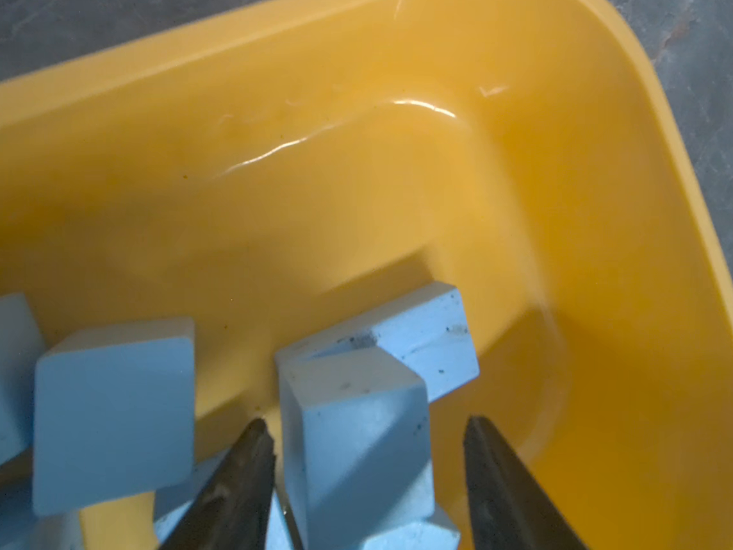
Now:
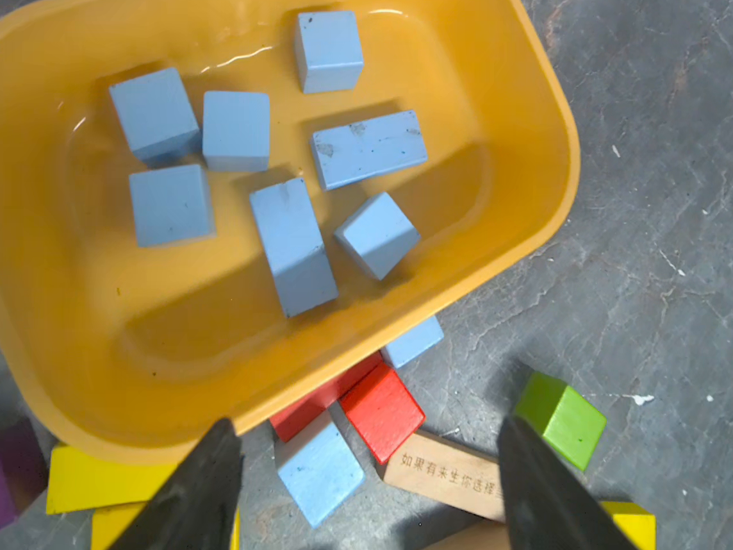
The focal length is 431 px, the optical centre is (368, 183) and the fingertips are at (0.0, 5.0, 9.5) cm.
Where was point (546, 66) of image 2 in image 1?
[712, 250]
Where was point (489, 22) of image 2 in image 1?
[603, 155]
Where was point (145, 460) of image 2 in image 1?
out of view
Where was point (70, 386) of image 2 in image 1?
out of view
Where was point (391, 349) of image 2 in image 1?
out of view
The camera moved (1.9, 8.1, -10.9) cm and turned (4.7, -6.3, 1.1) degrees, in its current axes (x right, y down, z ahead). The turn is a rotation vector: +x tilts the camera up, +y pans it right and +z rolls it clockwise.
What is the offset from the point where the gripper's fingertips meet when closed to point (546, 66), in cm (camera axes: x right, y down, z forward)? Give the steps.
Same point in image 1: (712, 250)
Lens distortion: small
With the camera's turn undone = (712, 250) rotated by (-4.7, 6.3, -1.1) degrees = (806, 288)
Disparity in x = 806 - 546 = 260 px
Pixels from centre = 806 - 368 = 438 px
Depth = (focal length * move right - pixels from centre * move ahead) / disparity = (431 * 1.9 - 438 * (-10.9)) / 260 = (818.9 - (-4774.2)) / 260 = 5593.1 / 260 = 21.5 cm
Right of the camera ≈ 8.9 cm
Down from the camera ≈ -5.4 cm
Offset = (right, down, depth) - fingertips = (8.9, -5.4, 21.5) - (0.0, 5.0, 9.5) = (8.9, -10.4, 12.0) cm
Between the fingers? no
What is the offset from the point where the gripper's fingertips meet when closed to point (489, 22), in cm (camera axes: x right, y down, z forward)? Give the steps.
Same point in image 1: (603, 155)
Lens distortion: small
With the camera's turn undone = (603, 155) rotated by (-4.7, 6.3, -1.1) degrees = (668, 184)
Disparity in x = 668 - 489 = 179 px
Pixels from centre = 668 - 368 = 300 px
Depth = (focal length * move right - pixels from centre * move ahead) / disparity = (431 * 1.9 - 300 * (-10.9)) / 179 = (818.9 - (-3270)) / 179 = 4088.9 / 179 = 22.8 cm
Right of the camera ≈ 6.4 cm
Down from the camera ≈ -8.0 cm
Offset = (right, down, depth) - fingertips = (6.4, -8.0, 22.8) - (0.0, 5.0, 9.5) = (6.4, -13.0, 13.3) cm
Between the fingers? no
